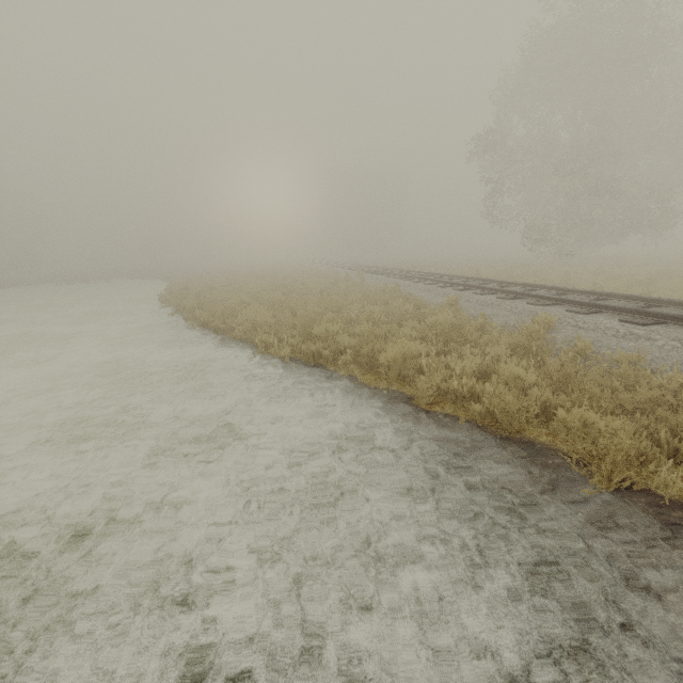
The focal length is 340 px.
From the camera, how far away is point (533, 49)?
22.5 metres

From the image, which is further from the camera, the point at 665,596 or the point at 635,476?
the point at 635,476

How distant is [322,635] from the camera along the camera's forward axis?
2.38m

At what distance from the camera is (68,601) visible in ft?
9.14

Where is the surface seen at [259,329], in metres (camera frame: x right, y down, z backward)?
(-2.21, -0.33, -9.24)

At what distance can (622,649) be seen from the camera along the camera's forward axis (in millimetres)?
2125

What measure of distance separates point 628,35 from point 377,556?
29.5m

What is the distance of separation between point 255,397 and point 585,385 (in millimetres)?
4944

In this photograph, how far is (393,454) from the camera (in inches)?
166

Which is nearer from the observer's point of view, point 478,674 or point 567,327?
point 478,674

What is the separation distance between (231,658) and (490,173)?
2976 cm

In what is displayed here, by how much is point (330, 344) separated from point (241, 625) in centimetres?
555

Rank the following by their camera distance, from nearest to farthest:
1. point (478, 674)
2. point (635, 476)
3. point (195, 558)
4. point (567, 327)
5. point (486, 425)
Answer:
point (478, 674)
point (195, 558)
point (635, 476)
point (486, 425)
point (567, 327)

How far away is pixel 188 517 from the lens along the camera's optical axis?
3.56 metres

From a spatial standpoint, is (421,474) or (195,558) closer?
(195,558)

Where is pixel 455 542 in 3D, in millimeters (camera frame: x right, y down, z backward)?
(985, 1744, -2961)

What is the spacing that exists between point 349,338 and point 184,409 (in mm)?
3663

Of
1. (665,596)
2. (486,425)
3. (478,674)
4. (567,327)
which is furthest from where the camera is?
(567,327)

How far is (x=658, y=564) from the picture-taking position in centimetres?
261

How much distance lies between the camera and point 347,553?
9.75 feet

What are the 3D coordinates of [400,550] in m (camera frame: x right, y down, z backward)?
(0.51, 1.80, -2.95)

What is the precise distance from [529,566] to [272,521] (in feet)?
7.49
